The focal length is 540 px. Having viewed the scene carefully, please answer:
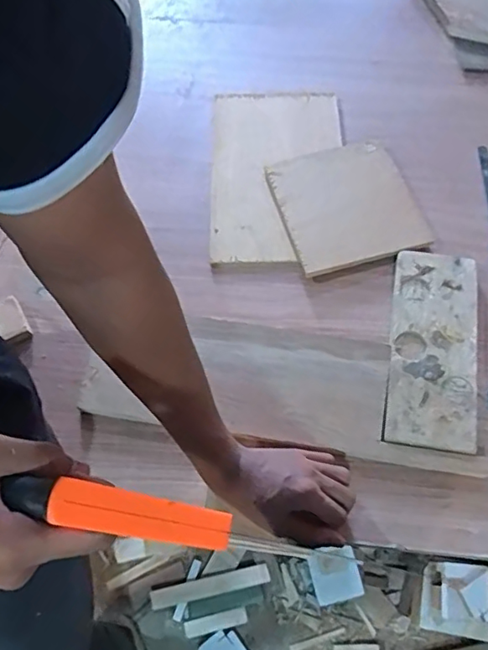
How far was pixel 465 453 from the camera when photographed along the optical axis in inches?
21.02

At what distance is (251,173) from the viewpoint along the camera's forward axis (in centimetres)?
73.8

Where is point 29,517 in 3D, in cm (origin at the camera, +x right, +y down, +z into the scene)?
(-10.6, 9.6, 26.4)

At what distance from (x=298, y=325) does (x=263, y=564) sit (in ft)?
2.366

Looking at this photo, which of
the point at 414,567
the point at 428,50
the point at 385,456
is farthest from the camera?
the point at 414,567

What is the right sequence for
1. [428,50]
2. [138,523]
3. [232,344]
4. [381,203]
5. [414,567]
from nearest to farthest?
[138,523]
[232,344]
[381,203]
[428,50]
[414,567]

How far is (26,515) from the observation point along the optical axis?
26.5 cm

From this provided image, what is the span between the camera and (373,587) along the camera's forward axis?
1115 mm

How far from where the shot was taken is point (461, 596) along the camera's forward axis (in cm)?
98.8

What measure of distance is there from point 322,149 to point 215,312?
28.0cm

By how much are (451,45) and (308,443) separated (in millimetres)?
673

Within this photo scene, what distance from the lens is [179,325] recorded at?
38.4 centimetres

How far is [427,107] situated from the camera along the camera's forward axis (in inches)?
31.53

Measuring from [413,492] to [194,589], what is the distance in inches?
29.93

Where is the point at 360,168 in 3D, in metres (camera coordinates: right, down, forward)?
(0.155, -0.202, 0.723)

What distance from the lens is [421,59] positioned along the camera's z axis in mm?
842

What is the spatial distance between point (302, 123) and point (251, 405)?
42.3cm

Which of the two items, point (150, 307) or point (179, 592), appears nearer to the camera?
point (150, 307)

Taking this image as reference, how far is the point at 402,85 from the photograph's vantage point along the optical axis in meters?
0.826

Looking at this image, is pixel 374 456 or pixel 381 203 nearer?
pixel 374 456

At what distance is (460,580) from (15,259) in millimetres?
965

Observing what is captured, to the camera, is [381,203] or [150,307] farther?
[381,203]

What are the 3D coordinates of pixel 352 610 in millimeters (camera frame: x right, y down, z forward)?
(235, 618, 1109)
